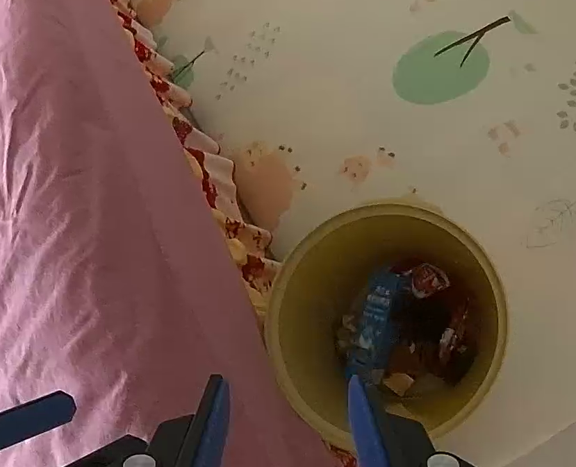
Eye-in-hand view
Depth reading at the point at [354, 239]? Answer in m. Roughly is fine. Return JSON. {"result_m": 0.55}
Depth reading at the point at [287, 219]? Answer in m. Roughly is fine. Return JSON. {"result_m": 0.81}
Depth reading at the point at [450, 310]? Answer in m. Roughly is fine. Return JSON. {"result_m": 0.62}
